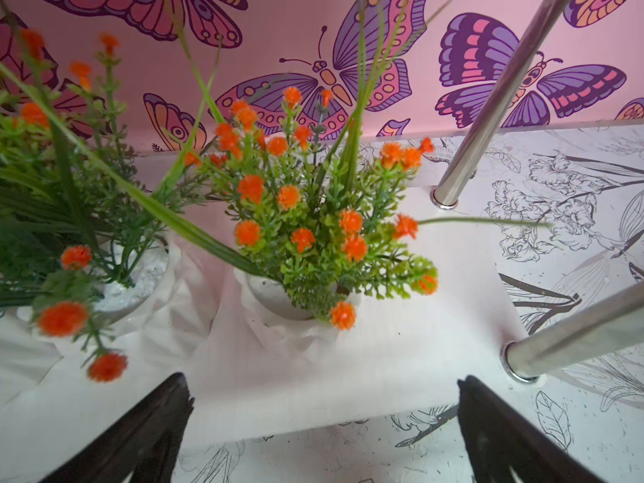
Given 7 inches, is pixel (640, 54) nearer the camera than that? no
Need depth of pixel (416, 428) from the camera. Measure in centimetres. 25.0 centimetres
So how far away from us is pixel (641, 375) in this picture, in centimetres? 28.0 centimetres
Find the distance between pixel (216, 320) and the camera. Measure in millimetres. 226 millimetres
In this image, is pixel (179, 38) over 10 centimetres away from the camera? yes
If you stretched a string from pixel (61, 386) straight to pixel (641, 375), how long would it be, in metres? 0.526 metres
